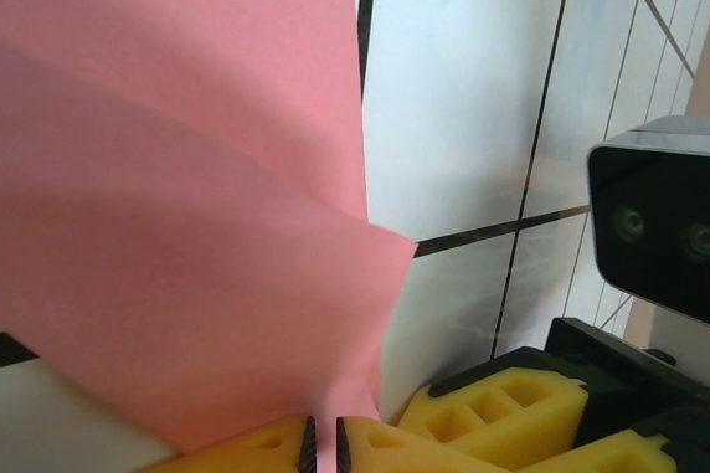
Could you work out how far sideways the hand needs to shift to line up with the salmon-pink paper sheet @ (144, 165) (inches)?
0.9 inches left
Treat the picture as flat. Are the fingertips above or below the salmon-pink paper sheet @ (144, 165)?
below
